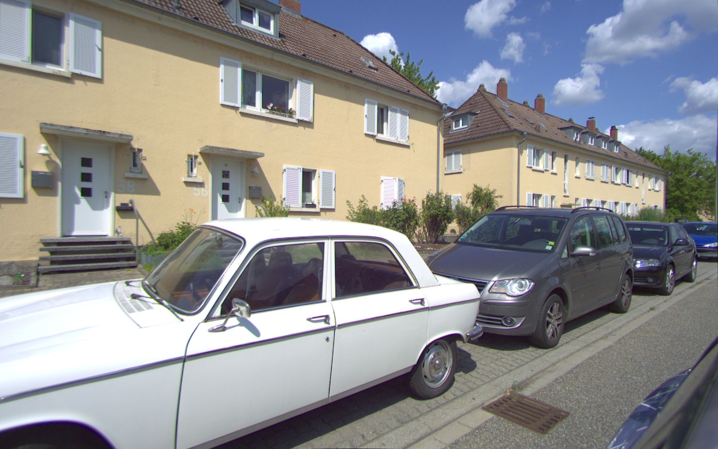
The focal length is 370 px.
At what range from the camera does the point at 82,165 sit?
8.96 meters

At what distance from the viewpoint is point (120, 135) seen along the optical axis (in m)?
8.72

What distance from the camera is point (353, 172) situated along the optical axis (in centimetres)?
1405

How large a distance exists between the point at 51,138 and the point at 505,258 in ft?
32.1

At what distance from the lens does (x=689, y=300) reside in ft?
22.9

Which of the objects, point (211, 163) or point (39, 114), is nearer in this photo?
point (39, 114)

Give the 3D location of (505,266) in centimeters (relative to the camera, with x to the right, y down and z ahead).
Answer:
(175, 52, 431)

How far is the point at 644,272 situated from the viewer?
287 inches

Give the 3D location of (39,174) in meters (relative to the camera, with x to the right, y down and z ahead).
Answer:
(-6.94, -0.97, 8.19)

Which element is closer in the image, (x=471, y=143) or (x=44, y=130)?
(x=44, y=130)

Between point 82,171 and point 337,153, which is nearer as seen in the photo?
point 82,171

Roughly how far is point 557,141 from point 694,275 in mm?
17705

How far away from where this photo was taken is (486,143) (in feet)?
77.3

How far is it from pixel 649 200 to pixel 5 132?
45332 millimetres

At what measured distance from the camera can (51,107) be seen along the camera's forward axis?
8.43 m

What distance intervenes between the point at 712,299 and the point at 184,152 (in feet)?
40.5

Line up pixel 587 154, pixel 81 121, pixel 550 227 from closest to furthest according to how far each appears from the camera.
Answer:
1. pixel 550 227
2. pixel 81 121
3. pixel 587 154

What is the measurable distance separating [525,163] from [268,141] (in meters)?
17.2

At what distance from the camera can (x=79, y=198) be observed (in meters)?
8.90

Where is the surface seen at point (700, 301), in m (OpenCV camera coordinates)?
(6.44, 1.46, 6.90)

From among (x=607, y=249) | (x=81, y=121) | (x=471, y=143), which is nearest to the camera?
(x=607, y=249)

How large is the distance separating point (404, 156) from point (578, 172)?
1833 cm

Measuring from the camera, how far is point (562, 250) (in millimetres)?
4531
